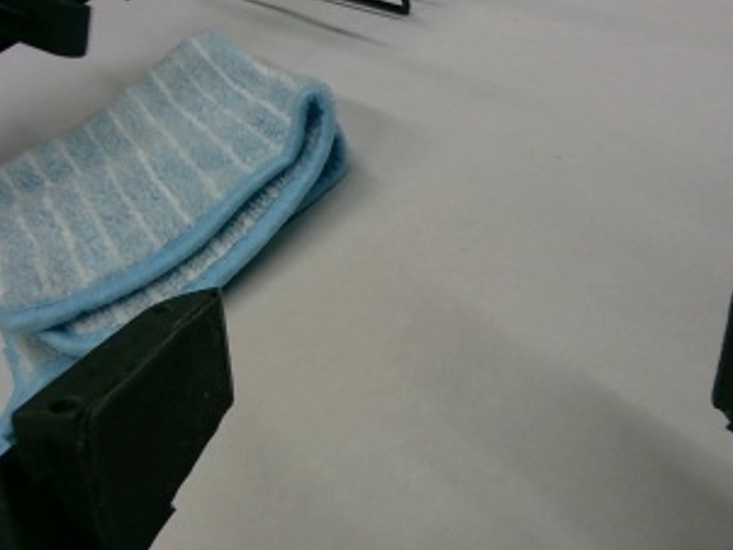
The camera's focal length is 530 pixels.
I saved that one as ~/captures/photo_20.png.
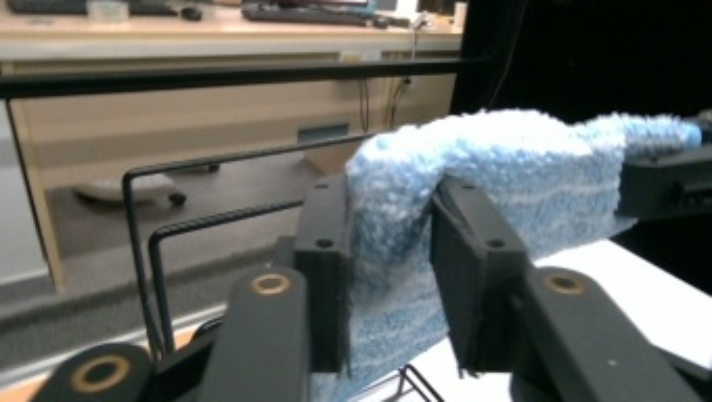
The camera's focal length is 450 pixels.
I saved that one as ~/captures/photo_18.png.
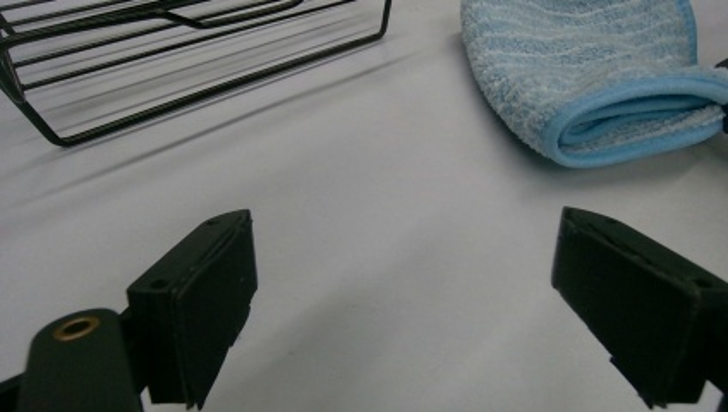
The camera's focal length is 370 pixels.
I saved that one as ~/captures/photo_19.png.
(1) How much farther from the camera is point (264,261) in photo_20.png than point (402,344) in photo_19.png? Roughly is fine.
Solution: 3 in
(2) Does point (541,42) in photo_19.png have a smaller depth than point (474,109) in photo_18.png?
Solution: yes
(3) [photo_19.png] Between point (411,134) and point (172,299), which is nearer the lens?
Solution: point (172,299)
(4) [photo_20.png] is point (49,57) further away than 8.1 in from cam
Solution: yes
